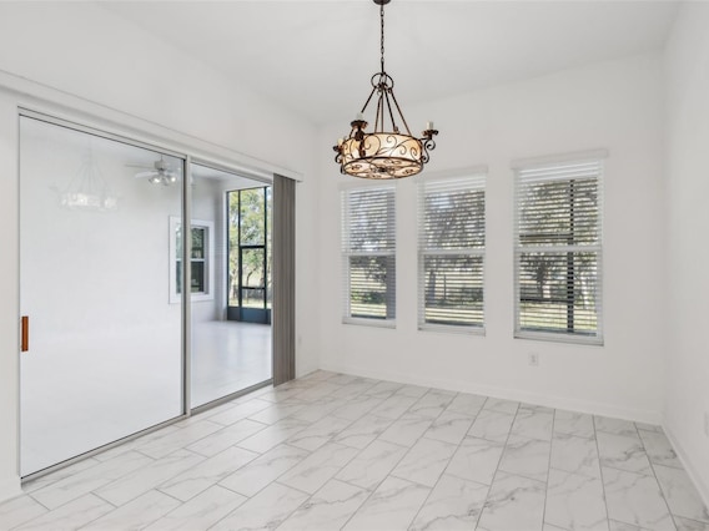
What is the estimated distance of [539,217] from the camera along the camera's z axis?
146 inches

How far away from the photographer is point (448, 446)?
2.86 m

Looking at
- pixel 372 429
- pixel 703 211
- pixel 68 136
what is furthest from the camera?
pixel 372 429

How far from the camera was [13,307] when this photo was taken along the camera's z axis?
2.35 metres

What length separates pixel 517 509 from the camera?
212 cm

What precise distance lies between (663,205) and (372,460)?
9.88ft

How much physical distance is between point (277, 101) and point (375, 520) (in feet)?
12.8

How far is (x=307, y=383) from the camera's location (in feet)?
14.6

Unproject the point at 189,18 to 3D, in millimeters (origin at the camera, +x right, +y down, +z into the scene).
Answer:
(-1179, -1771, 2895)

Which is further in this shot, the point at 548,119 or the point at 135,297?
the point at 548,119

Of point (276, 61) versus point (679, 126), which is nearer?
point (679, 126)

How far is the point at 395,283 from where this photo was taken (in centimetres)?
451

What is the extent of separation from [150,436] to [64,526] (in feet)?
3.43

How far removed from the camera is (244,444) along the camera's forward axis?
294cm

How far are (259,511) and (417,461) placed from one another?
41.8 inches

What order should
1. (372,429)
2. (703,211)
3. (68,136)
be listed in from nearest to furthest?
1. (703,211)
2. (68,136)
3. (372,429)

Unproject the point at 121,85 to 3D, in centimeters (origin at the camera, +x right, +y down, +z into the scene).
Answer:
(-164, -127, 288)

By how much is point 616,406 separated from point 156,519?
348cm

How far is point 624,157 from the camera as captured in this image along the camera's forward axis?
3307 mm

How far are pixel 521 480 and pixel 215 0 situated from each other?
367 centimetres

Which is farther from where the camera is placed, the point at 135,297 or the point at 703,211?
the point at 135,297

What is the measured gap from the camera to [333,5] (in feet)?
8.97

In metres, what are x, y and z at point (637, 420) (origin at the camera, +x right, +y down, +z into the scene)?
(2.35, 1.29, 3.24)
